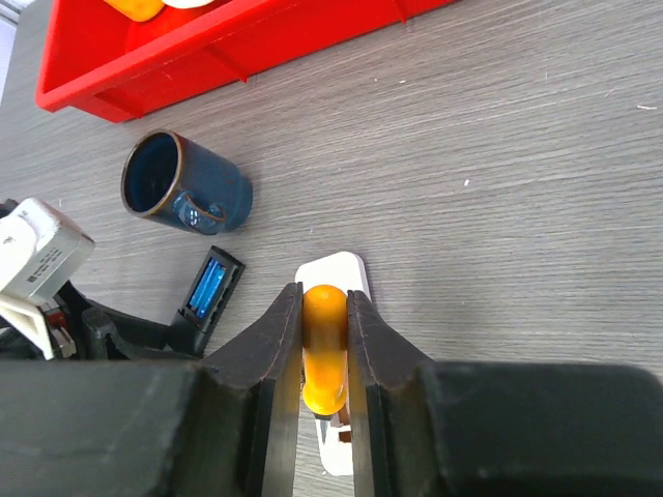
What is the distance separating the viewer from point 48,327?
0.214 meters

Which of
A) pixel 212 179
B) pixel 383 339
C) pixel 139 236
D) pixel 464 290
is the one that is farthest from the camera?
pixel 139 236

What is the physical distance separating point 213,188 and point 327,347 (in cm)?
19.0

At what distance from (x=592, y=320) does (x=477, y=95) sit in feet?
0.484

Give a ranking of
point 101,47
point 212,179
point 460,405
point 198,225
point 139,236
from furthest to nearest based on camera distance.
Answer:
point 101,47 > point 139,236 > point 212,179 > point 198,225 > point 460,405

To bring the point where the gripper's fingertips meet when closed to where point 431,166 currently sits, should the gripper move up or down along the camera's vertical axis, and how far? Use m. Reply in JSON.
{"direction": "up", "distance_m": 0.070}

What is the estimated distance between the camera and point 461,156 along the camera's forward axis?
0.251m

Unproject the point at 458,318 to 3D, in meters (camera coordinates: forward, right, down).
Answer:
(0.234, 0.073, 0.041)

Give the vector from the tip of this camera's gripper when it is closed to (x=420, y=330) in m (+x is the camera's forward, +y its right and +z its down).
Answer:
(0.094, 0.055, 0.032)

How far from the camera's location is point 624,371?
0.114ft

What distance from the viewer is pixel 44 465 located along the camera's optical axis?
29mm

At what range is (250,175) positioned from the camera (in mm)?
338

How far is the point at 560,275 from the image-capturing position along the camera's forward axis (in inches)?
8.35

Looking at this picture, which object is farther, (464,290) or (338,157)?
(338,157)

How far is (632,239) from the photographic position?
19.9 centimetres

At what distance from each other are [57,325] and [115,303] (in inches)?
7.41

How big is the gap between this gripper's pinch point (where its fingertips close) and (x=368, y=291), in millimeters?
117

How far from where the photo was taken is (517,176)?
232 mm

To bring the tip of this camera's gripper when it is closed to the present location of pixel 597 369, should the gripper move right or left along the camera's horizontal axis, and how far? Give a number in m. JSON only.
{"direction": "right", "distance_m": 0.025}

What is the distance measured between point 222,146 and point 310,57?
108 millimetres

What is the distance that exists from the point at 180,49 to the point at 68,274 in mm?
184

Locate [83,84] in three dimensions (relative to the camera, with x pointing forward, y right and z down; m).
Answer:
(0.350, -0.218, -0.143)

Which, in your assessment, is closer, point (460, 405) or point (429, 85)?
point (460, 405)

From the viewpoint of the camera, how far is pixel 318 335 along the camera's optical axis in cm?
13.1

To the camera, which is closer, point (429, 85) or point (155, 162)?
point (429, 85)

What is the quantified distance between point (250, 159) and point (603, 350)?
279 mm

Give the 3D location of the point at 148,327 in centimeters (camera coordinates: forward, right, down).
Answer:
(31.9, -14.6, 6.3)
